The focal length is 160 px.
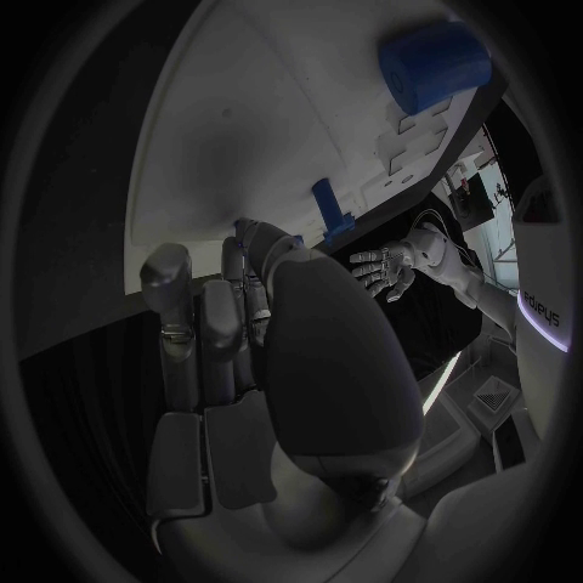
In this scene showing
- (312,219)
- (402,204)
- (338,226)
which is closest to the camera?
(338,226)

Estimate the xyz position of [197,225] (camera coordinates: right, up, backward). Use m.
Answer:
(-0.059, 0.034, -0.094)

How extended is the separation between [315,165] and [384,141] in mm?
74

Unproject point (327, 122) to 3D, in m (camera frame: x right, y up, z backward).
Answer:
(0.025, 0.086, -0.081)

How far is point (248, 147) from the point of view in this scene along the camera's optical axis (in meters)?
0.06

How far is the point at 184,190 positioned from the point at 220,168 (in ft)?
0.07

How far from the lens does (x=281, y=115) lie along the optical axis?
5.6 centimetres

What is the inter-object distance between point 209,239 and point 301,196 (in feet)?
0.27

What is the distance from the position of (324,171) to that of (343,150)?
0.088 ft

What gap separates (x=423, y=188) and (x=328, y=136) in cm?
46.9

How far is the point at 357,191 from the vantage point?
19.7cm

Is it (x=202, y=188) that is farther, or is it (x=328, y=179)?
(x=328, y=179)

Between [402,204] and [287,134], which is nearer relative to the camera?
[287,134]

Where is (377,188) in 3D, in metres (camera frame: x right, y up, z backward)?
(0.132, 0.121, -0.204)

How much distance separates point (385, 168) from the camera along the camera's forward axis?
0.13 metres

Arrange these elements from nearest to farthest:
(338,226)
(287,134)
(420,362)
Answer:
1. (287,134)
2. (338,226)
3. (420,362)

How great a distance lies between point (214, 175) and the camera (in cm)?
6.8

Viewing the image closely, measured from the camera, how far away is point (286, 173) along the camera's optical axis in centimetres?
9.5

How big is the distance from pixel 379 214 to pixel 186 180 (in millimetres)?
491

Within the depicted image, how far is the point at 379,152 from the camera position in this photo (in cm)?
12.4

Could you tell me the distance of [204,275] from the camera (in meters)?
0.22

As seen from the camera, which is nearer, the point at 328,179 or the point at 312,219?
the point at 328,179

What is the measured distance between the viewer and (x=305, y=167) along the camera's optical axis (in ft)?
0.32
